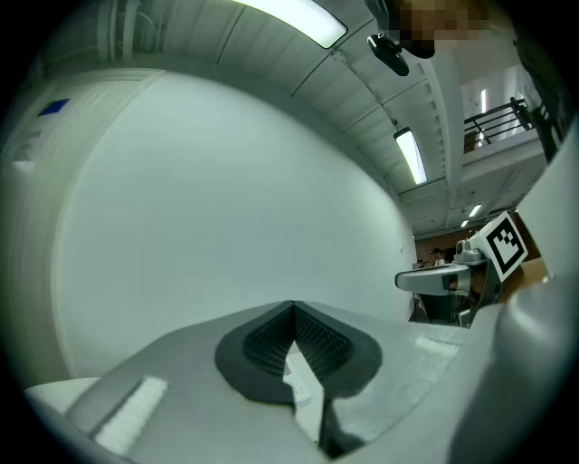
Tell me the distance from the viewpoint to pixel [368, 298]. (Unit: inches) Digits only. 35.9
In terms of depth, which comes first from the camera: pixel [232, 120] or pixel [188, 191]? pixel [188, 191]
Estimate the extra distance from the camera to pixel [416, 222] compared with pixel [286, 200]. (Unit: inches) Digits only. 102.2
